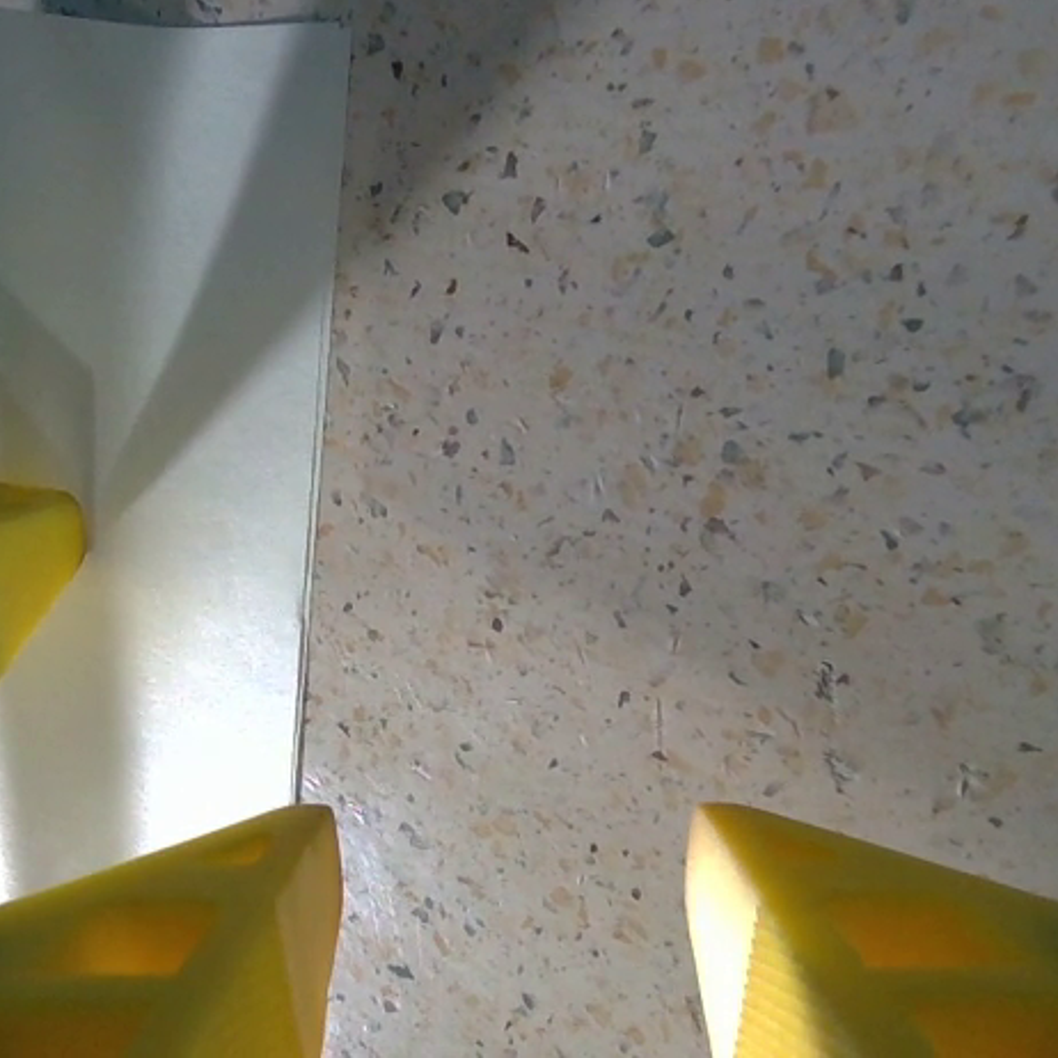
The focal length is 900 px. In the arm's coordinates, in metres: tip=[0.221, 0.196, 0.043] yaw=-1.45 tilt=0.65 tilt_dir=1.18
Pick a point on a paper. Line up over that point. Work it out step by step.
Paper: at (140, 177)
Where the gripper would land: (654, 735)
Gap right in the image ≈ -0.101 m
Gap up in the image ≈ 0.085 m
Image right, in the arm's axes = (cos(yaw), sin(yaw)) = (cos(-1.45), sin(-1.45)) = (0.121, -0.993)
Image up, in the arm's axes = (-sin(yaw), cos(yaw)) = (0.993, 0.121)
Move = gap right × image right + gap up × image up = -0.101 × (0.121, -0.993) + 0.085 × (0.993, 0.121) = (0.072, 0.111) m
Goal = tip + move = (0.221, 0.196) + (0.072, 0.111) = (0.293, 0.307) m
Distance to move = √(0.072² + 0.111²) = 0.132 m
Lined up before moving (within 0.02 m)? 0.132 ≥ 0.02, so no
